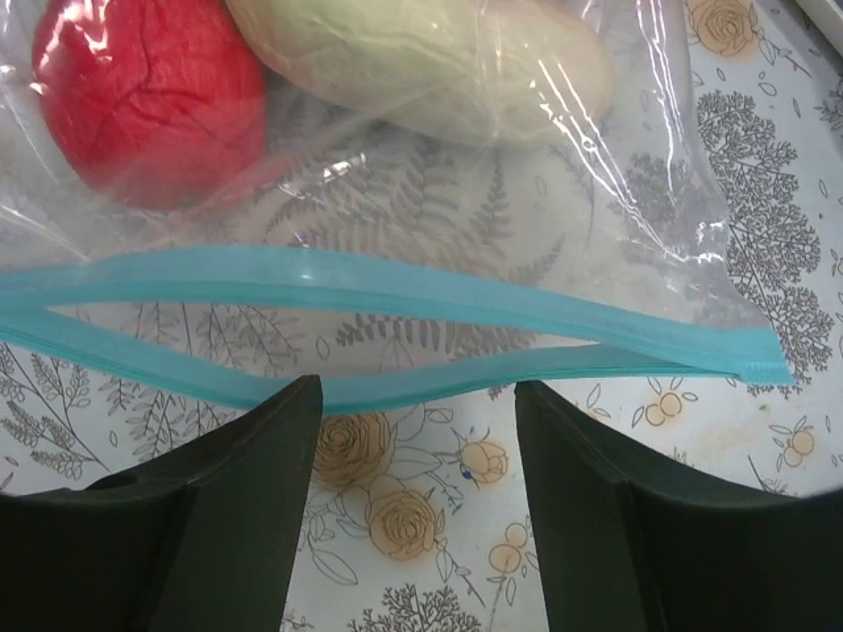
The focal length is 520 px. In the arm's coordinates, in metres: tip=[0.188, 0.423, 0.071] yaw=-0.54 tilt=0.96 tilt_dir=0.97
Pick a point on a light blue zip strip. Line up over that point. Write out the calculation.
Light blue zip strip: pixel (40, 329)
Spot straight below the gripper: (408, 383)
Offset right in the picture: about -0.134 m
Offset up in the picture: about 0.019 m
Picture right, in the arm's axes = (cos(yaw), sin(yaw)) = (cos(-0.54), sin(-0.54)) = (0.858, -0.514)
Picture up, in the arm's axes = (-sin(yaw), cos(yaw)) = (0.514, 0.858)
Move = offset right * picture right + offset up * picture up = -0.134 * (0.858, -0.514) + 0.019 * (0.514, 0.858) = (-0.105, 0.085) m
Goal = tip + move = (0.188, 0.423) + (-0.105, 0.085) = (0.083, 0.508) m
Distance to move = sqrt((-0.105)^2 + 0.085^2) = 0.135 m
Lined up before moving (within 0.02 m)? 0.135 >= 0.02, so no
